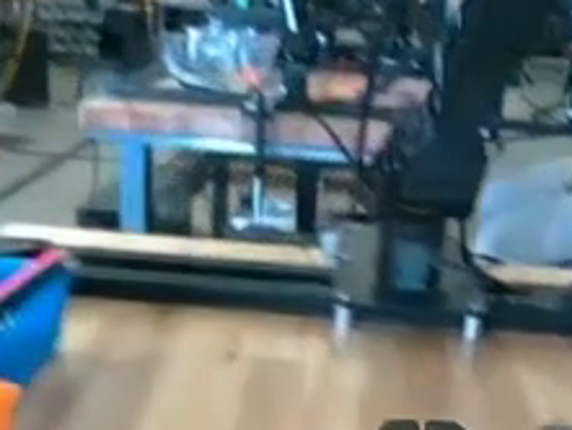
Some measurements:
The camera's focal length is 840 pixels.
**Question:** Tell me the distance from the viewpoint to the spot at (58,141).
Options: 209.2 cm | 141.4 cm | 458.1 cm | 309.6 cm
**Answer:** 458.1 cm

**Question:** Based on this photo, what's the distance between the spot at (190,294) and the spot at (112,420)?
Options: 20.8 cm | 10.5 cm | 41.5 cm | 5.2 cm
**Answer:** 20.8 cm

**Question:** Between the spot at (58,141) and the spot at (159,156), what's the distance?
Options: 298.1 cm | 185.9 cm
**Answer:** 298.1 cm

